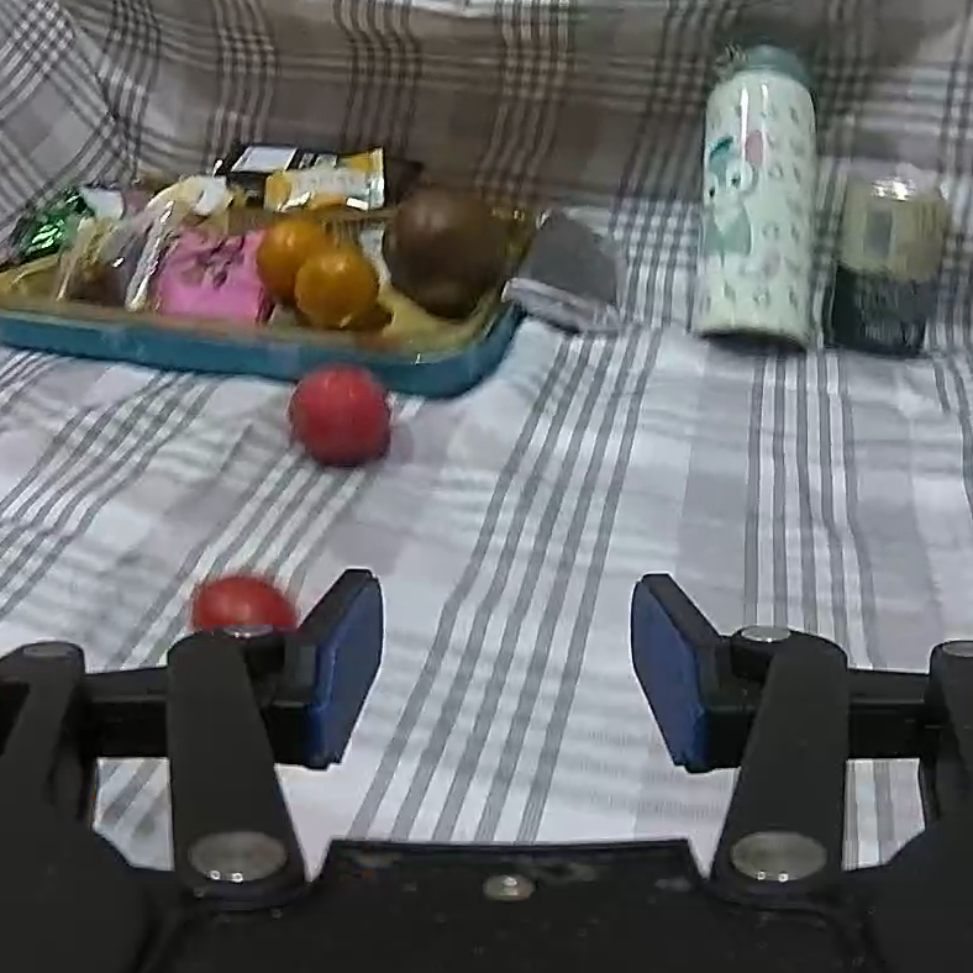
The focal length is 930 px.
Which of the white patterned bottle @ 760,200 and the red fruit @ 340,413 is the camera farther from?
The white patterned bottle

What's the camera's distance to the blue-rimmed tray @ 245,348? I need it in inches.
16.5 inches

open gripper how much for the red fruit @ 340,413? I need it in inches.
1.7 inches

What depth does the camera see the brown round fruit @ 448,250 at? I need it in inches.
17.5 inches

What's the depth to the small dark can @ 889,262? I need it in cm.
45.2 centimeters

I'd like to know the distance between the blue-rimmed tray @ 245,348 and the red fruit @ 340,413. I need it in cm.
8.7 centimeters

